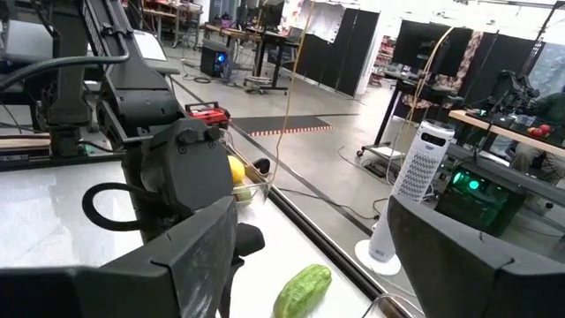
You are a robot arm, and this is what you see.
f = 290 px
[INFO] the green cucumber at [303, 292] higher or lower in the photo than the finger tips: lower
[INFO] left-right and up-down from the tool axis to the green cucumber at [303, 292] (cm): right: 1.3 / down: 26.9
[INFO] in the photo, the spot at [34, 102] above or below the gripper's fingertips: above
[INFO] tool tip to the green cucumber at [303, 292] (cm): 35.1
